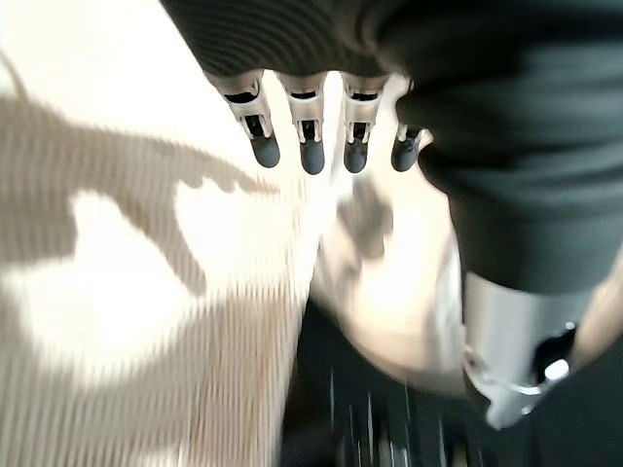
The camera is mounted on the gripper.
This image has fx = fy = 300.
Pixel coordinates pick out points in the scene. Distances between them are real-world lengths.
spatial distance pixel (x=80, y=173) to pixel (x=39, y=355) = 9 cm.
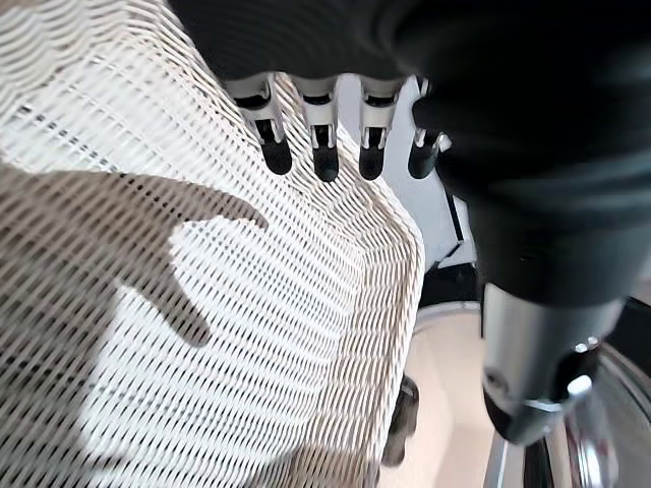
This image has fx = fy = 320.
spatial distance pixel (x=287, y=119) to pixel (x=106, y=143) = 12 cm.
